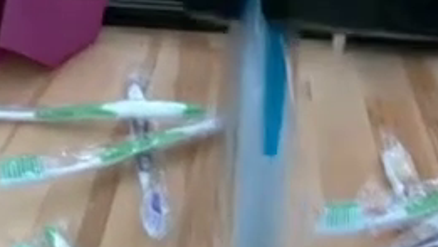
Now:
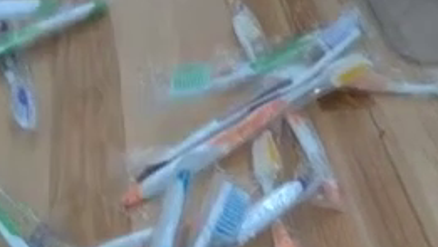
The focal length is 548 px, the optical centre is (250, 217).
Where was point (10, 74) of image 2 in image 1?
[145, 177]
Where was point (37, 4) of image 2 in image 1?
[182, 109]
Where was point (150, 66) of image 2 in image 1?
[289, 189]
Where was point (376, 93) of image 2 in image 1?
out of view
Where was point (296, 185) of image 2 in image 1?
out of view
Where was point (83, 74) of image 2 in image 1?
[218, 187]
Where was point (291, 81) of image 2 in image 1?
out of view
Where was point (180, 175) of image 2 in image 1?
out of view
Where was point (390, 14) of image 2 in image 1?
out of view
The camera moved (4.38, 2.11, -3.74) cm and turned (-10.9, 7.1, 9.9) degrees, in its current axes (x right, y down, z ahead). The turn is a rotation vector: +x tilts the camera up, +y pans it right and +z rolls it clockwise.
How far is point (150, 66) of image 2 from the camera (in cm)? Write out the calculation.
Same point in image 1: (289, 189)
Lens distortion: small
Corrected for the turn = (289, 189) rotated by (10.9, -7.1, -9.9) degrees = (207, 82)
Disparity in x = 207 - 150 = 57 px
Pixels from centre = 207 - 250 = -43 px
Depth = (focal length * move right - pixels from centre * move ahead) / disparity = (548 * 4.38 - (-43) * (-3.74)) / 57 = (2400.24 - 160.82) / 57 = 2239.42 / 57 = 39.3 cm
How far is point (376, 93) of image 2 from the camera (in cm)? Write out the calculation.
Same point in image 1: out of view, so can't triangulate
Depth by eye: about 38.4 cm
